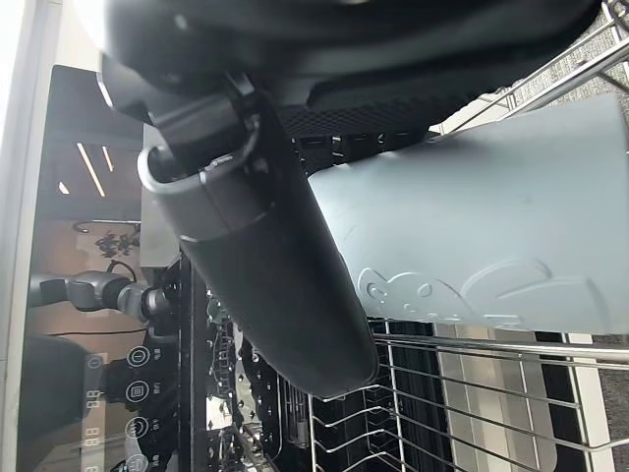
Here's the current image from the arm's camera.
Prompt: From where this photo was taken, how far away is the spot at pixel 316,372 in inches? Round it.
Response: Approx. 3 inches.

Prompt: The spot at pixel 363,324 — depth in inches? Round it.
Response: Approx. 3 inches.

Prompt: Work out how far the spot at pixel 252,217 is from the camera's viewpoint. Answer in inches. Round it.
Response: Approx. 2 inches.

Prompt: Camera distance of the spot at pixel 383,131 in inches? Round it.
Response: Approx. 3 inches.

